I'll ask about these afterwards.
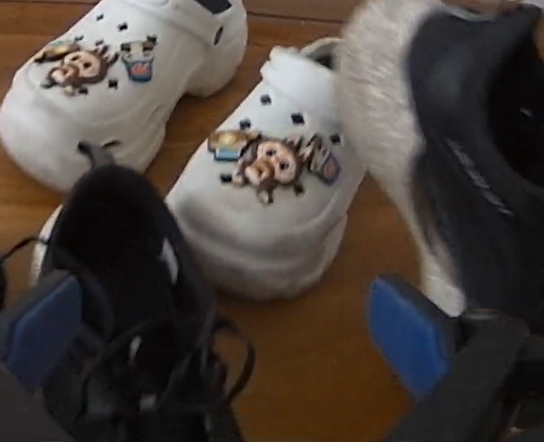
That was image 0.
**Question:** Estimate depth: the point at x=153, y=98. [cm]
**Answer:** 38.7 cm

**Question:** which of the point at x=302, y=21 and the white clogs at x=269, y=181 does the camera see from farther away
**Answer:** the point at x=302, y=21

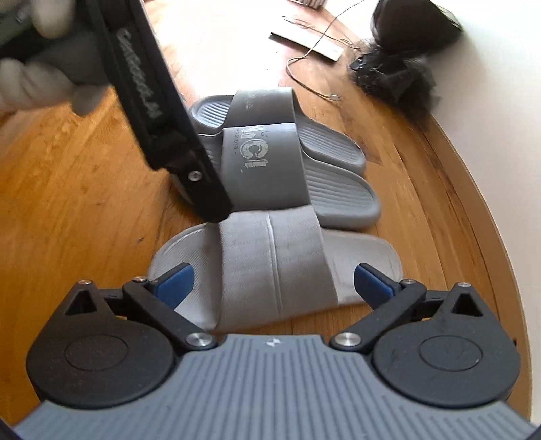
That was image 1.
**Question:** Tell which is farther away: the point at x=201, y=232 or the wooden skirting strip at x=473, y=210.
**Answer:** the wooden skirting strip at x=473, y=210

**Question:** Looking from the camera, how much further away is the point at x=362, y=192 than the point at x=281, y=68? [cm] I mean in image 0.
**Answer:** 7.8 cm

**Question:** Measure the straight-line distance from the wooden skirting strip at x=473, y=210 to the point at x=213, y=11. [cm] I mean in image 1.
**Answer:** 115.0 cm

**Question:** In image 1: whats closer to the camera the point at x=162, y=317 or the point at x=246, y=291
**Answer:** the point at x=162, y=317

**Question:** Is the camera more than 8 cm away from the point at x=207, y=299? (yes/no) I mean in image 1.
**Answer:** yes

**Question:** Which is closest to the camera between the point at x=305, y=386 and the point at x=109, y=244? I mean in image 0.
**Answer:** the point at x=109, y=244

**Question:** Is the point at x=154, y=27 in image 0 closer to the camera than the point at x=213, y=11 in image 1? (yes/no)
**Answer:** yes

